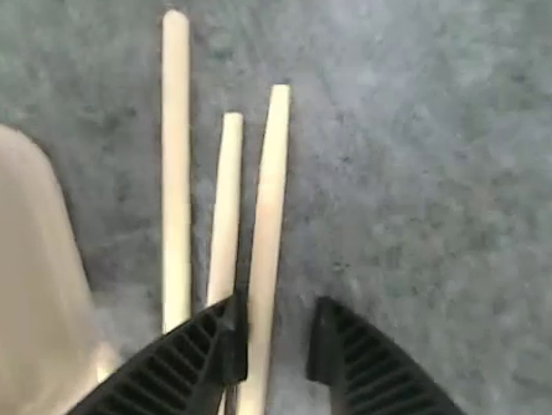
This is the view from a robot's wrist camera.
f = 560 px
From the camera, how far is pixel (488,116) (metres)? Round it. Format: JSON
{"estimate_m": 0.12}
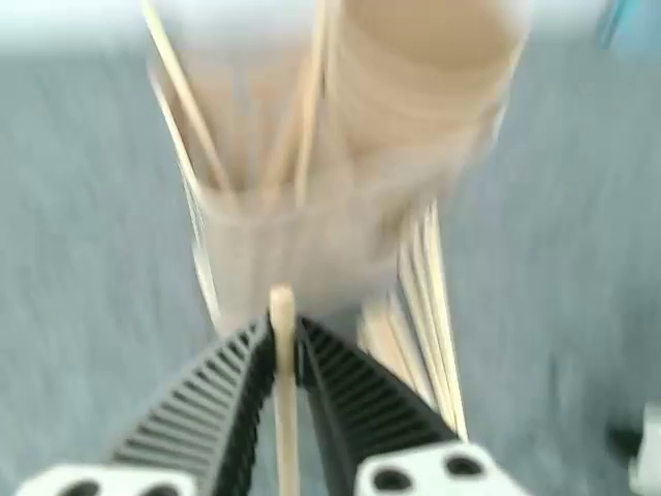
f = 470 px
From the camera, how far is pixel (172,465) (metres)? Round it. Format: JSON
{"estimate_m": 0.08}
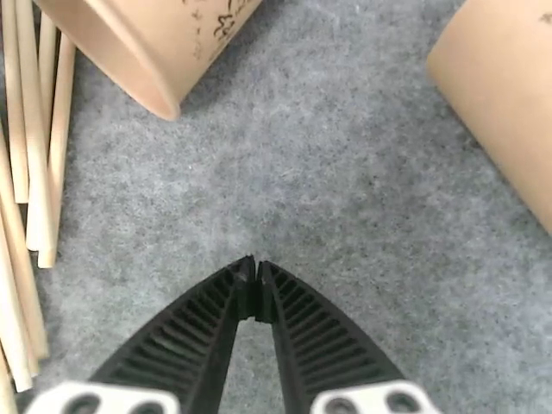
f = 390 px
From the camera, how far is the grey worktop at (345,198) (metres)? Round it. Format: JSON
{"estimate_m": 0.14}
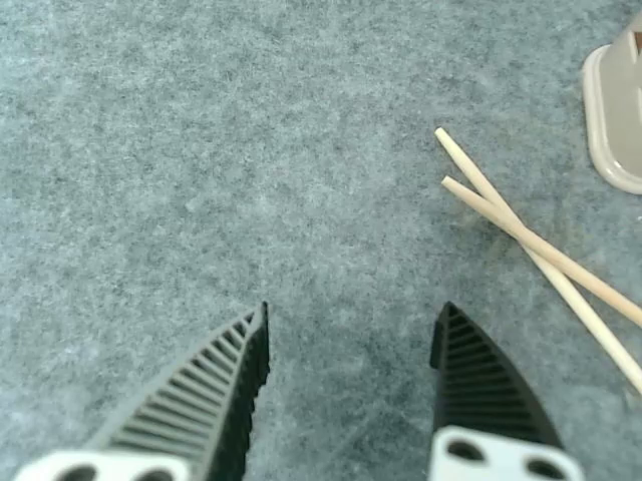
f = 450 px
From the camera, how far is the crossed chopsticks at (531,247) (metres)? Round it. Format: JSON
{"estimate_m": 0.15}
